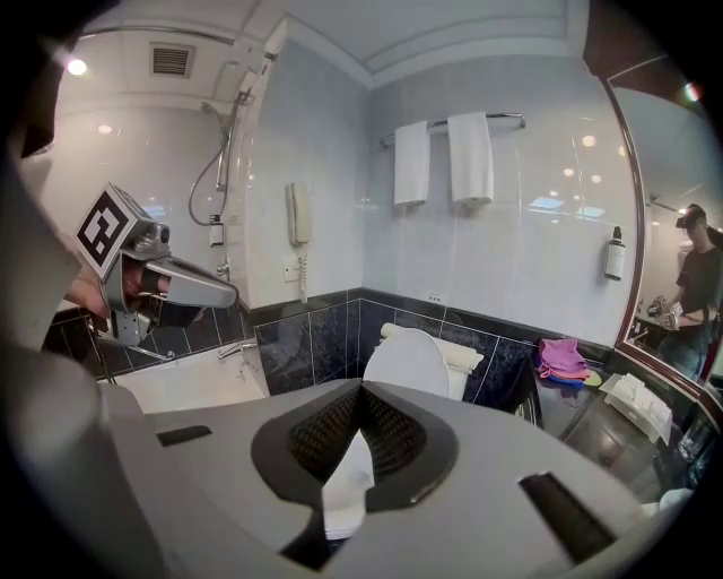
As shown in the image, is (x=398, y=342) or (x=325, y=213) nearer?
(x=398, y=342)

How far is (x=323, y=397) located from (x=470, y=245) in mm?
683

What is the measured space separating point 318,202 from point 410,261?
18.25 inches

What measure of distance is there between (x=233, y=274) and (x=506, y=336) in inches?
45.38

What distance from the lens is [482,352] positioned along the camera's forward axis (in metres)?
0.585

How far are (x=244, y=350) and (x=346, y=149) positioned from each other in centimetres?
117.8

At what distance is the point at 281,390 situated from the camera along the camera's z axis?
26.22 inches

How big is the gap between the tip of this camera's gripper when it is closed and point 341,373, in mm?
967

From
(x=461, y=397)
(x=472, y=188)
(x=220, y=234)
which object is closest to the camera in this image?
(x=472, y=188)

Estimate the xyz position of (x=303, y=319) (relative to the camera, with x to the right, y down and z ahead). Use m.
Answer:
(-0.252, 0.103, 0.694)

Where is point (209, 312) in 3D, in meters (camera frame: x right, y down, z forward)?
(-1.055, 0.121, 0.939)

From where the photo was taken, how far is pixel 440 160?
21.88 inches

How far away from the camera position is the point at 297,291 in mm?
649

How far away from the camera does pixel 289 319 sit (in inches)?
25.36

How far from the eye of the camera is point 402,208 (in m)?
0.709

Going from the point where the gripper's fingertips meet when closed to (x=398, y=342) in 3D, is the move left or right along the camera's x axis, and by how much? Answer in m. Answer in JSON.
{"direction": "right", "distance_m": 0.136}

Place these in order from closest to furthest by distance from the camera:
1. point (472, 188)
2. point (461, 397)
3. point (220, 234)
point (472, 188) < point (461, 397) < point (220, 234)

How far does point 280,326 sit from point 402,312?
1.776ft

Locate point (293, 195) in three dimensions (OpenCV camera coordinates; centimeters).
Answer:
(-23.5, -33.7, 50.4)

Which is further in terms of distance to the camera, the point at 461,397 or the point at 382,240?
the point at 382,240

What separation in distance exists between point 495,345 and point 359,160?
1035 mm

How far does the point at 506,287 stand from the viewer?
0.503 meters

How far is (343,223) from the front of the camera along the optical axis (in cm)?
75.6

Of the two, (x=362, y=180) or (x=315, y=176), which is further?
(x=362, y=180)

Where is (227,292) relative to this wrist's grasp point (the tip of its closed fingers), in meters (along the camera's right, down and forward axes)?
(-0.145, -0.056, 0.056)

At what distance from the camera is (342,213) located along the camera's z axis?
2.418 feet

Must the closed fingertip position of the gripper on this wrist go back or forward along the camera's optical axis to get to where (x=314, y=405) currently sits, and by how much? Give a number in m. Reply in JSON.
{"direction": "back", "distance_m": 0.036}
